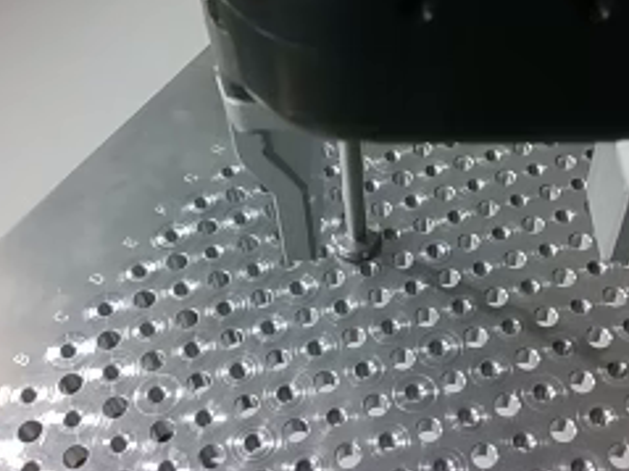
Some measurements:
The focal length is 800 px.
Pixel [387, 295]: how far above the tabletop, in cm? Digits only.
0.0
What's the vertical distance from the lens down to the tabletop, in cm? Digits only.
25.4
